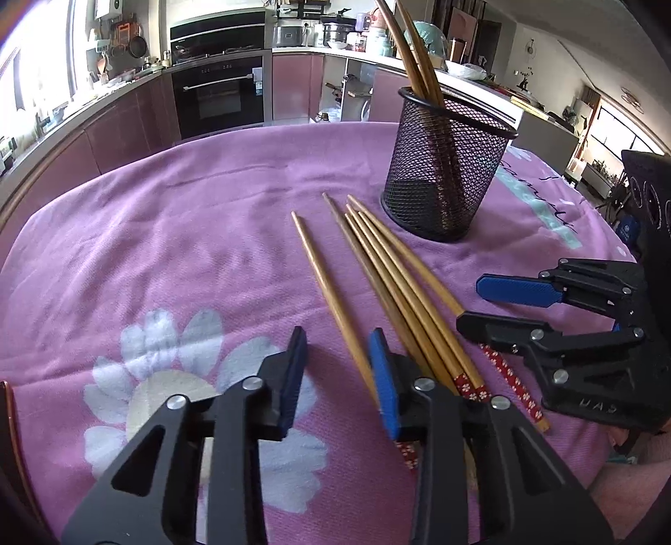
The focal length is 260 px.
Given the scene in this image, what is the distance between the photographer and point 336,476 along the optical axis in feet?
0.271

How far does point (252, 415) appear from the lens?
0.065 metres

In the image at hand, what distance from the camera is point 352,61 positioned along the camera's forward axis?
118.8 centimetres

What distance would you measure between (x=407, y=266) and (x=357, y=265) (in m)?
0.032

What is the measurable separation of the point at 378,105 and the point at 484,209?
1157mm

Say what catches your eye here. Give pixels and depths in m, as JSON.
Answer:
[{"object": "round table", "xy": [168, 235], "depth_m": 0.159}, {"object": "oven", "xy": [218, 97], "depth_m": 1.578}]

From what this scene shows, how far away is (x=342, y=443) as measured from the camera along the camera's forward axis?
0.306 ft

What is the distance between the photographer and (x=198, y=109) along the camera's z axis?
1581mm

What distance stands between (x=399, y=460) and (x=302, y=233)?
0.469ft

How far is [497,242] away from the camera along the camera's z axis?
0.188 m

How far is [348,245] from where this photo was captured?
0.549 feet

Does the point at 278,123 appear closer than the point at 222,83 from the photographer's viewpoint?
No

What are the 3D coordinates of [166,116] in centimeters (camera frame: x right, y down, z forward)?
(-138.1, -123.8, 145.6)

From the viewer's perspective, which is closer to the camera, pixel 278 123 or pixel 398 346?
pixel 398 346

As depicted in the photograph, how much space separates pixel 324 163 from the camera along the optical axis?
23.4cm

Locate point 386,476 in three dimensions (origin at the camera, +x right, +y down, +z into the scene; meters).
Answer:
(0.021, 0.089, 0.084)

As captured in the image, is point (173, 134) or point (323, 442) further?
point (173, 134)

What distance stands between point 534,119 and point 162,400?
2.990ft
